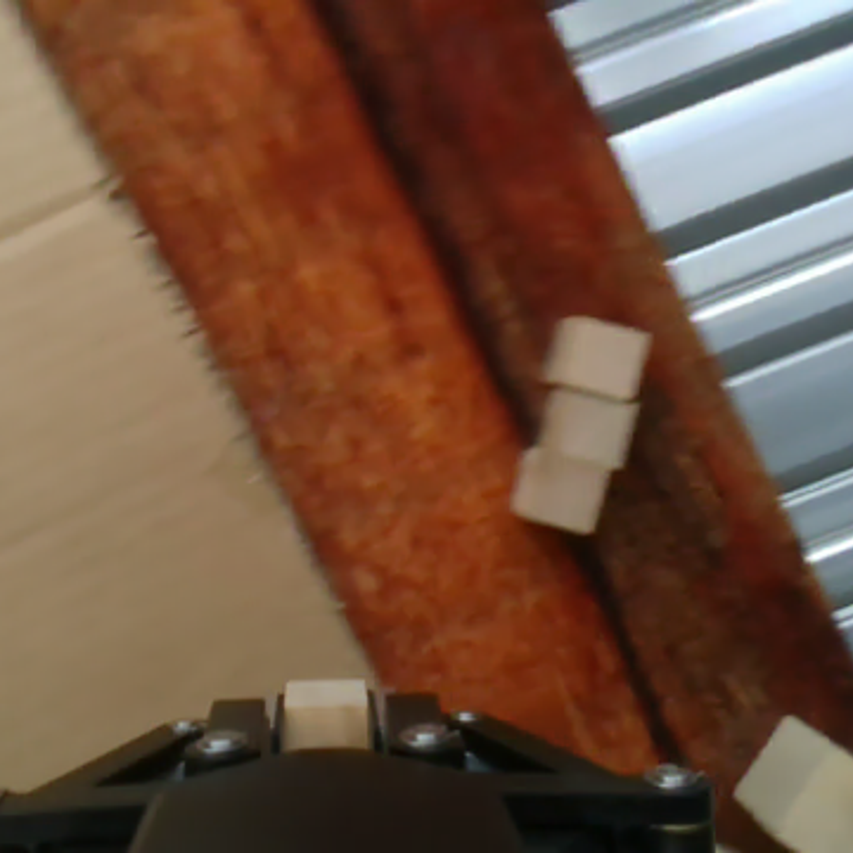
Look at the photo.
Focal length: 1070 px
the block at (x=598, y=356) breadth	2.5 centimeters
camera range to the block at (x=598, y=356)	29.6 centimeters
